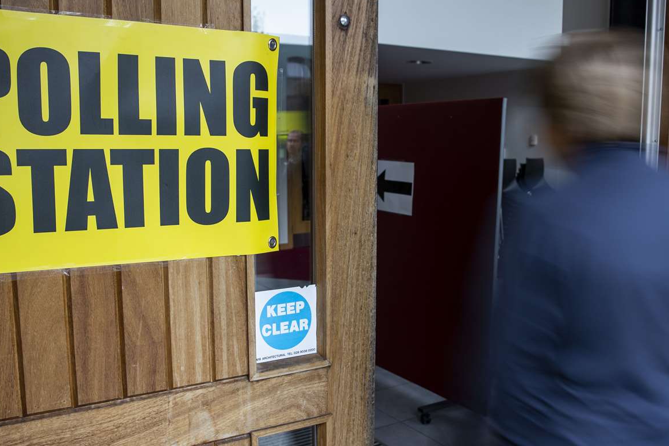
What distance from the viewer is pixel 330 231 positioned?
1.36 metres

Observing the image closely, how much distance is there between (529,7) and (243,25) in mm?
9025

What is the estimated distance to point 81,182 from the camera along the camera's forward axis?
1145mm

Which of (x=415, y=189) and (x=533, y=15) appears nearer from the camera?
(x=415, y=189)

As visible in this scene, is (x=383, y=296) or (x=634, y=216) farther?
(x=383, y=296)

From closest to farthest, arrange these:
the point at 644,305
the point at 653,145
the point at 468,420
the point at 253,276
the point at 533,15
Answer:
1. the point at 644,305
2. the point at 253,276
3. the point at 653,145
4. the point at 468,420
5. the point at 533,15

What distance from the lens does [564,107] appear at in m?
1.25

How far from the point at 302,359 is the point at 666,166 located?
1330 mm

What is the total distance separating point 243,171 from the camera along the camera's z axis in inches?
50.6

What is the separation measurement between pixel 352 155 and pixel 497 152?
2.20 m

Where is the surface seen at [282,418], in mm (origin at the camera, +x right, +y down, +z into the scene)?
(-110, 415, 1351)

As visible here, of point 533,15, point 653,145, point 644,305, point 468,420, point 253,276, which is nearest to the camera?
point 644,305

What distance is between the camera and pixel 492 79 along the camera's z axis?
1151 cm

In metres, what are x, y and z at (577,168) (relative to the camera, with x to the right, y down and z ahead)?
(0.47, -0.11, 1.23)

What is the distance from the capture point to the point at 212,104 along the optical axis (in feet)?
4.07

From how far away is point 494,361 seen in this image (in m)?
1.37

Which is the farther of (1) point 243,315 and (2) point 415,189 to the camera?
(2) point 415,189

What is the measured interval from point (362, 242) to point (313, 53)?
42 centimetres

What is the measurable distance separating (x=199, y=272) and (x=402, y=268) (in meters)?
2.89

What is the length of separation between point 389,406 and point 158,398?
2.92m

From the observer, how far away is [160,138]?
1.20m

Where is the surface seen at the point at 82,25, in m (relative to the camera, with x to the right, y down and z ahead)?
(-0.44, -0.34, 1.13)

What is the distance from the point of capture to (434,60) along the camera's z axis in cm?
960
